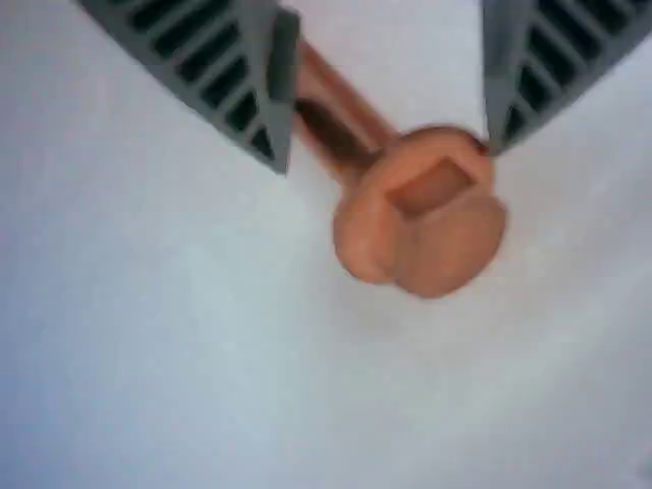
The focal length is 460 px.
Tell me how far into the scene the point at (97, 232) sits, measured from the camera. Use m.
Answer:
About 0.12m.
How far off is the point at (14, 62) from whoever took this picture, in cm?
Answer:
I'd say 11cm.
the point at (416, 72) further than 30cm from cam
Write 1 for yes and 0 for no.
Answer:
0
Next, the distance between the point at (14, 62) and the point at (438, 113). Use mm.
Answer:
123mm or so.
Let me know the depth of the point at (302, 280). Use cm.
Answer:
The point at (302, 280) sits about 15cm away.
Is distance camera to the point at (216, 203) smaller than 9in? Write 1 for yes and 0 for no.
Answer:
1
